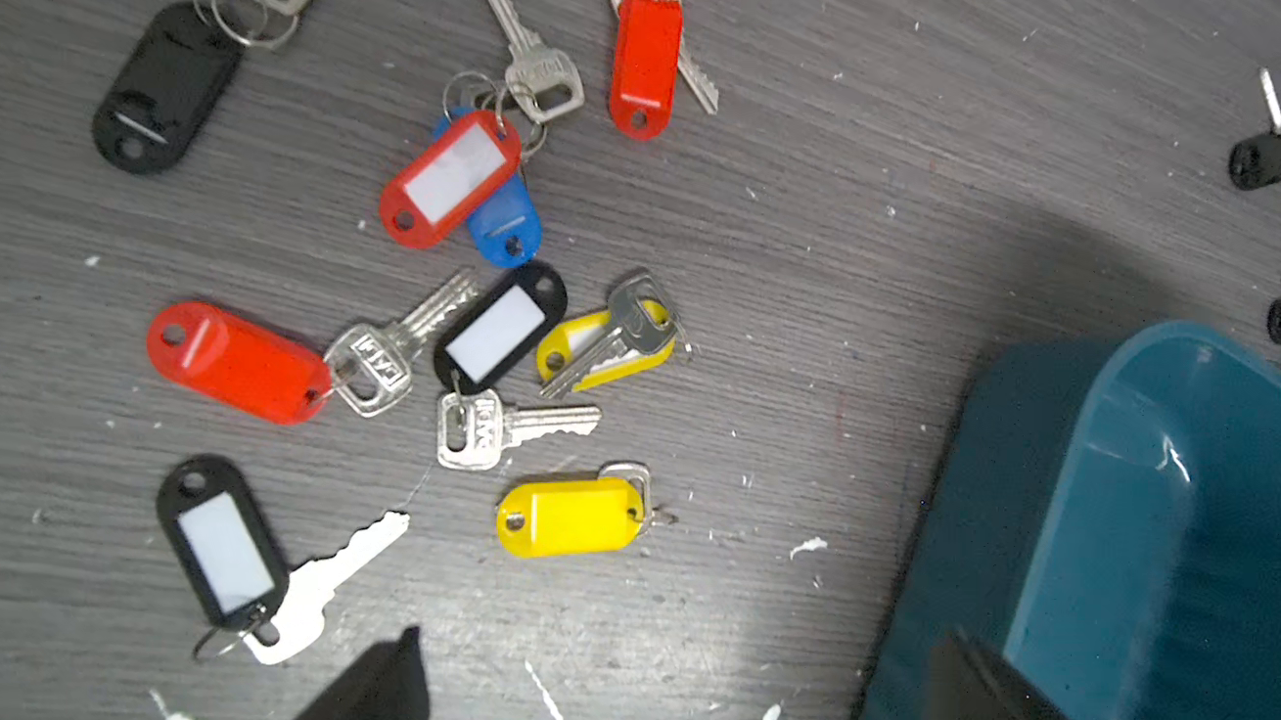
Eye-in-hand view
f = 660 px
<question>Which vertical rule-of-thirds line is the red-tagged key at (226, 357) nearer to: left or right?</question>
<answer>left</answer>
<question>After swapping the positions of the black-tagged key at (180, 67) and the yellow-tagged key at (552, 516) in an editor, which side of the yellow-tagged key at (552, 516) is the black-tagged key at (180, 67) on, right or left?</question>
<answer>right</answer>
<question>Which half of the photo could you skip when looking for the red-tagged key at (226, 357), left or right?</question>
<answer>right</answer>
<question>With the camera turned upside down around its lens axis, which side of the yellow-tagged key at (552, 516) would the black-tagged key at (180, 67) be on, left or right?</question>
<answer>right</answer>
